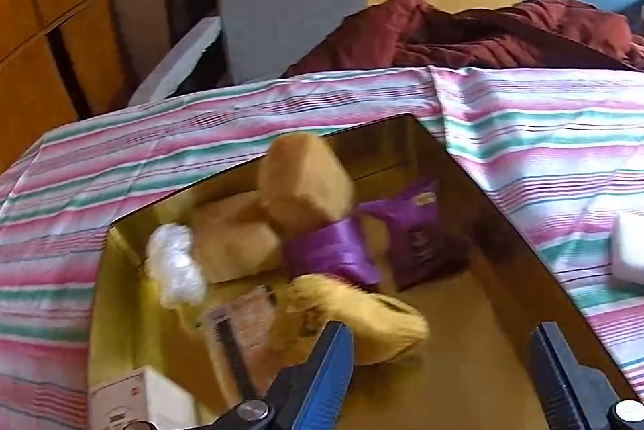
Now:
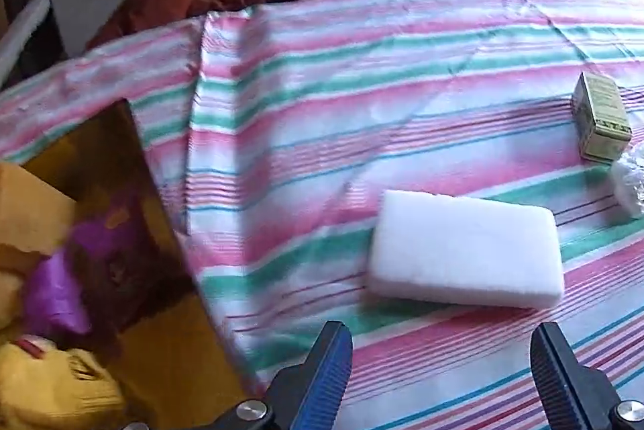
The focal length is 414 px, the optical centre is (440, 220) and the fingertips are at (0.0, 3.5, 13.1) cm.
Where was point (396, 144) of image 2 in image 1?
[611, 186]
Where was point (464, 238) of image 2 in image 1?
out of view
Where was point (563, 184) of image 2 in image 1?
out of view
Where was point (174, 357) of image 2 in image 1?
[449, 314]
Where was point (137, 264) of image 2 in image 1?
[437, 237]
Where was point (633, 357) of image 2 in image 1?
out of view
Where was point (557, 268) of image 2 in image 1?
out of view
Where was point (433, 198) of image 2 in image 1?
out of view
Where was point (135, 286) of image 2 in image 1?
[432, 255]
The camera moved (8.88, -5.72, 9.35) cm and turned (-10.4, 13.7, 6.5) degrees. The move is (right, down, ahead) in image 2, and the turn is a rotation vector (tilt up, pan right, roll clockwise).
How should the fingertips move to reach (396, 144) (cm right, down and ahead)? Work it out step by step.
Match in image 1: (611, 186)
Lens distortion: too large to triangulate
Depth by eye ~ 26.4 cm
Right of the camera = (x - centre x) * depth / focal length = (396 - 440) * 26.4 / 414 = -2.8 cm
Down from the camera = (y - centre y) * depth / focal length = (144 - 220) * 26.4 / 414 = -4.8 cm
Offset = (right, down, depth) - fingertips = (-2.8, -4.8, 26.4) - (0.0, 3.5, 13.1) = (-2.8, -8.3, 13.3) cm
Between the fingers? no
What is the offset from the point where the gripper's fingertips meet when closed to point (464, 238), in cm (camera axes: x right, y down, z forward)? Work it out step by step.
Match in image 1: out of view, so can't triangulate
Depth by eye ~ 20.7 cm
Right of the camera = (x - centre x) * depth / focal length = (464 - 440) * 20.7 / 414 = 1.2 cm
Down from the camera = (y - centre y) * depth / focal length = (238 - 220) * 20.7 / 414 = 0.9 cm
Offset = (right, down, depth) - fingertips = (1.2, 0.9, 20.7) - (0.0, 3.5, 13.1) = (1.2, -2.6, 7.6) cm
Between the fingers? no
